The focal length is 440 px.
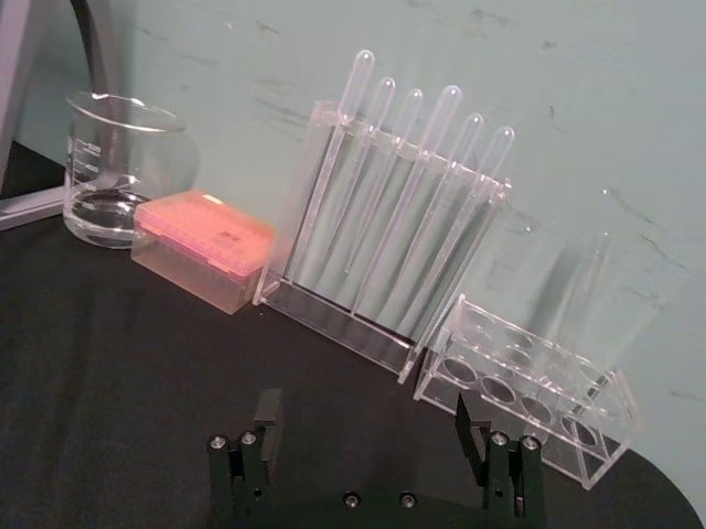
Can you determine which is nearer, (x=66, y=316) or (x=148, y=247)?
(x=66, y=316)

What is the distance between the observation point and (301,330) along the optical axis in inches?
15.34

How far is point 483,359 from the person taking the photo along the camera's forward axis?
37.1cm

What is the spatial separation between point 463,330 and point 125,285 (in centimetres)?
28.7

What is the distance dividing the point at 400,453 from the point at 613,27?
33.6 cm

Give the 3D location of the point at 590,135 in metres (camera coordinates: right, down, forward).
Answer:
(0.184, -0.100, 0.330)

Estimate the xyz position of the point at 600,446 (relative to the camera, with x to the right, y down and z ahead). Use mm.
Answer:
(219, 160, 376)

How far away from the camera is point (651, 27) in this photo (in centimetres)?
29.5

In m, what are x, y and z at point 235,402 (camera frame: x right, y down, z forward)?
(-0.078, 0.094, 0.295)

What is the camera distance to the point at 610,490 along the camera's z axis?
0.35 m

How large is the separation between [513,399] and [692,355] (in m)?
0.16

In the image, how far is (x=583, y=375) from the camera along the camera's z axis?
39.1cm

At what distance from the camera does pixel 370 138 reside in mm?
355

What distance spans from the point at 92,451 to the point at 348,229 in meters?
0.26

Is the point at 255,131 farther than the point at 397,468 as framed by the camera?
Yes

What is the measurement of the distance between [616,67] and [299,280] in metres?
0.32

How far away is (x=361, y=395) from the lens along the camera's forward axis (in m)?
0.34

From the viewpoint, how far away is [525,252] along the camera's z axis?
14.91 inches

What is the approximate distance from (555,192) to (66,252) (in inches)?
16.23

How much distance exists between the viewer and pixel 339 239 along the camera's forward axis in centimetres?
42.1

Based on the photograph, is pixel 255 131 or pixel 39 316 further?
pixel 255 131
